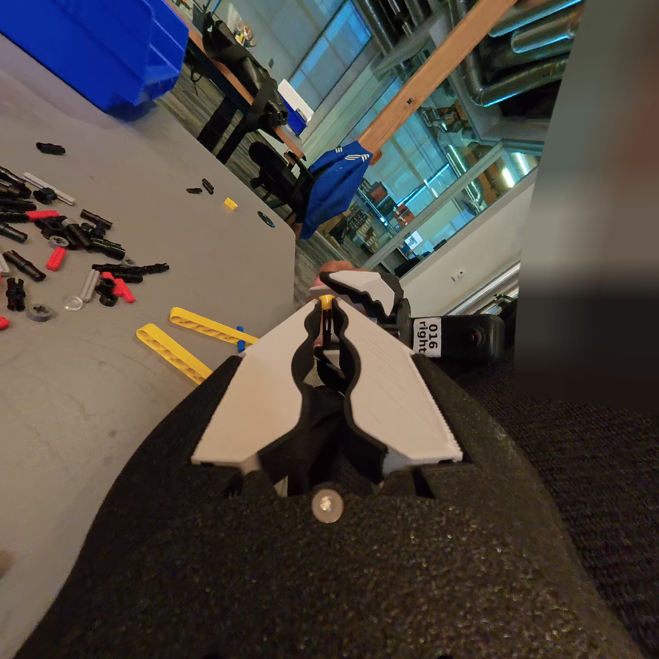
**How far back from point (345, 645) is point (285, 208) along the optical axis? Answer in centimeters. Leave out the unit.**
349.0

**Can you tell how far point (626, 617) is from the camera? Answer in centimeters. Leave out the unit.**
12.6

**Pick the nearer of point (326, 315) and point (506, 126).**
point (326, 315)

